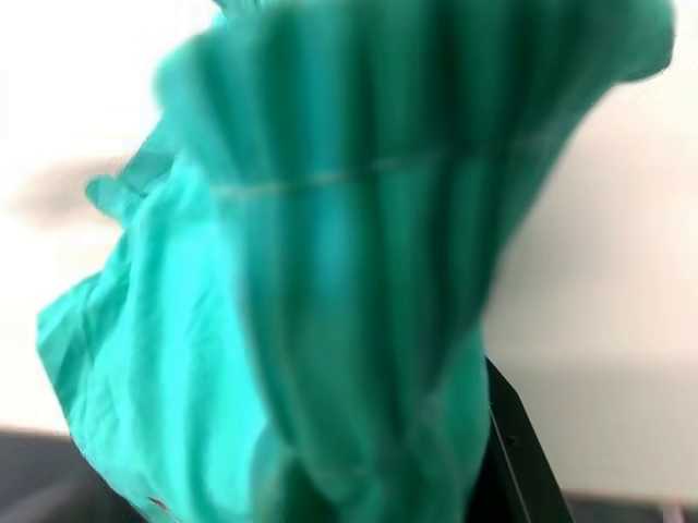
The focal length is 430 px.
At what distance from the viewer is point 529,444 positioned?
0.215 ft

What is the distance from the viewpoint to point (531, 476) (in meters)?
0.06

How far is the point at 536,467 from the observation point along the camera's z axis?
0.202ft

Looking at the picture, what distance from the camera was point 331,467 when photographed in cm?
6.0

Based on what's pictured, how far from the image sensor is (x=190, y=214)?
4.83 inches

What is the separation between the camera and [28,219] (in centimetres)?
27.8

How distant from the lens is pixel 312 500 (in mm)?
57
